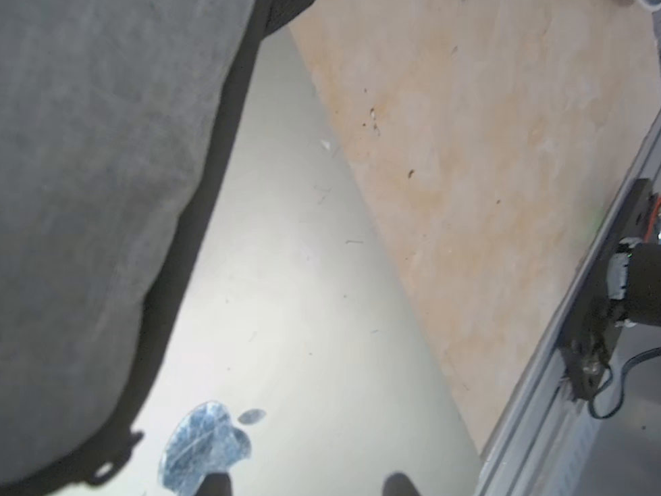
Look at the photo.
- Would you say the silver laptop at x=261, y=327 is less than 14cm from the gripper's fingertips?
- Yep
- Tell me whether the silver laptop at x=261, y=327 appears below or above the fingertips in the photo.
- Above
